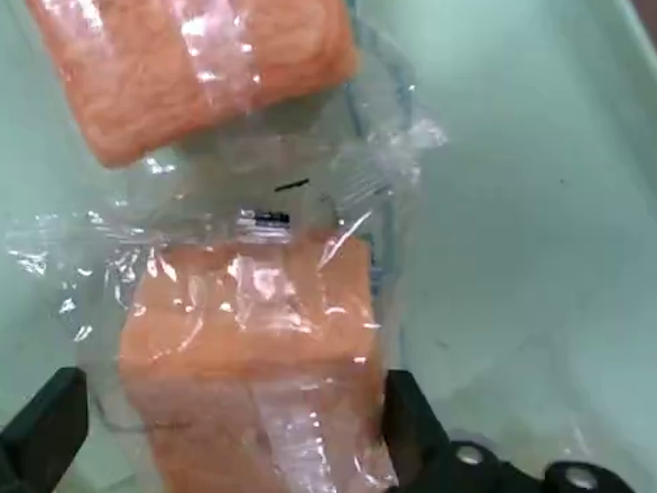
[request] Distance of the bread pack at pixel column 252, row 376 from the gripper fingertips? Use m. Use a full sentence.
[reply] The bread pack at pixel column 252, row 376 is located 0.035 m from the end effector's fingertips.
